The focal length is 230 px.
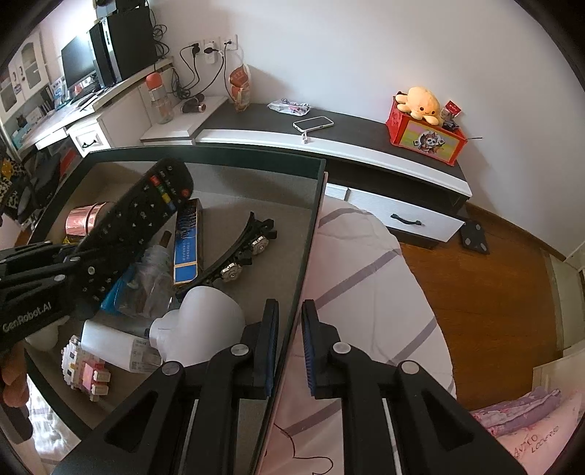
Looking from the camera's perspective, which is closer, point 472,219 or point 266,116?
point 266,116

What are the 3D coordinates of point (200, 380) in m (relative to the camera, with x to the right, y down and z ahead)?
(-0.030, 0.045, 0.064)

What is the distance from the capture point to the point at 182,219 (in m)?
0.167

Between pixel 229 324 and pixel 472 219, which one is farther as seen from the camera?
pixel 472 219

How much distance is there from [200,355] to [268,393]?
0.042m

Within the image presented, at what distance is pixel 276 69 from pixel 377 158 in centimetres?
60.8

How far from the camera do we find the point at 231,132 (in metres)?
0.795

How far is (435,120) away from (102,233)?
0.980m

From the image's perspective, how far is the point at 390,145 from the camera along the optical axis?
0.782 metres

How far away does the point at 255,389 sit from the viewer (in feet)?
0.208

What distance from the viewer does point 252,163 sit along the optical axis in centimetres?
16.5

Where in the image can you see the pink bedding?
[541,444]

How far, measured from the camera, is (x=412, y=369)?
0.202 feet

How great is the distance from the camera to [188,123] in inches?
30.84

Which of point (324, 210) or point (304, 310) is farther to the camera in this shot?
point (324, 210)

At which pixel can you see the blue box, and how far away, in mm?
(187, 243), 156 mm

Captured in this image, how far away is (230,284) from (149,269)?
0.203 feet

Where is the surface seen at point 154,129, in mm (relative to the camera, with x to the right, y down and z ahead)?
(-610, -555, 793)

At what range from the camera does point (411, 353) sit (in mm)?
134
